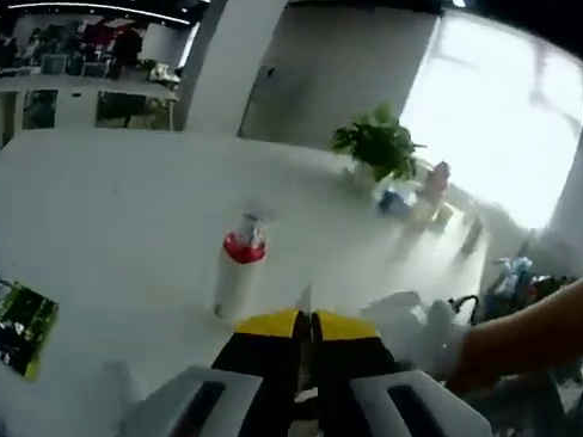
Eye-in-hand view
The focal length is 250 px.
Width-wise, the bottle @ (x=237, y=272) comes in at 4 centimeters.
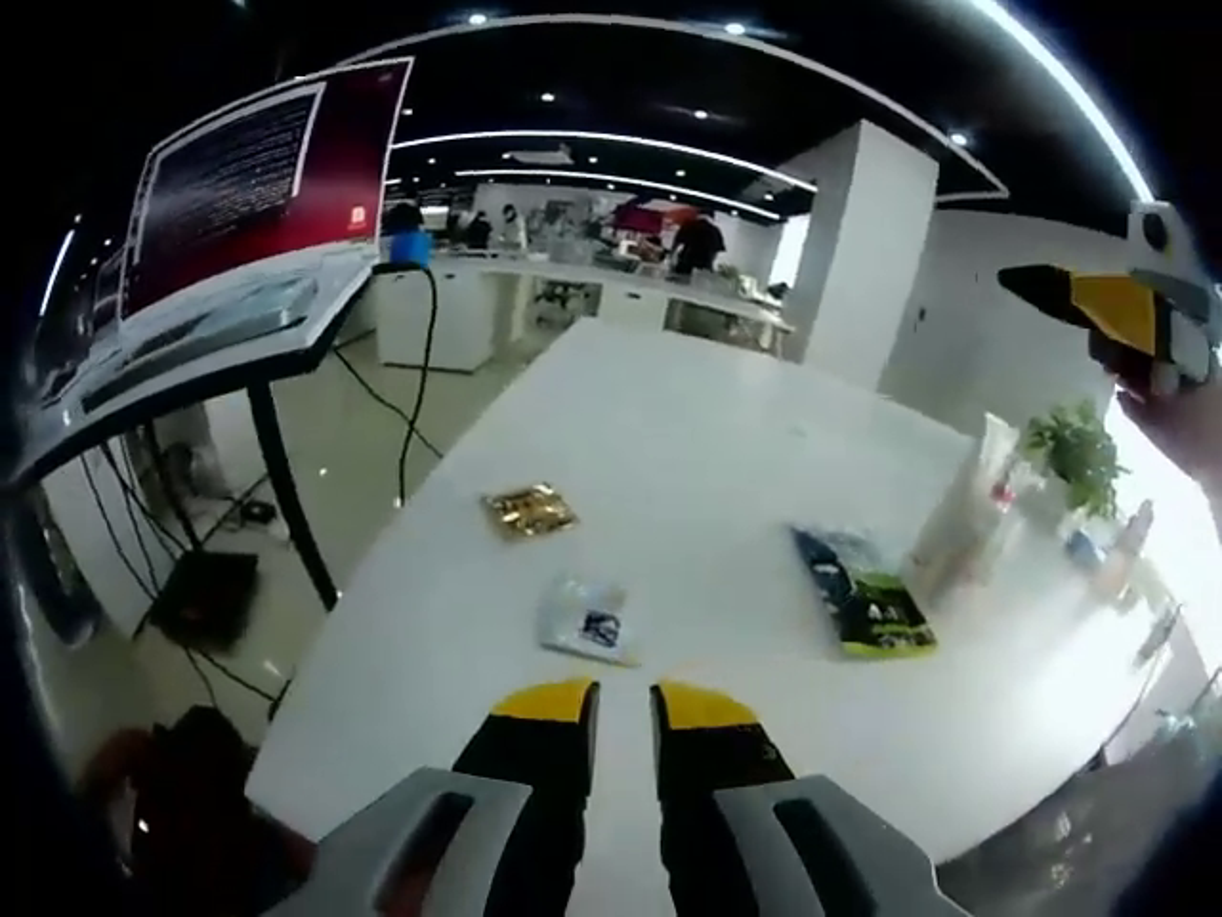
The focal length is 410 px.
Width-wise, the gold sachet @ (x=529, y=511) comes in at 6 centimeters.
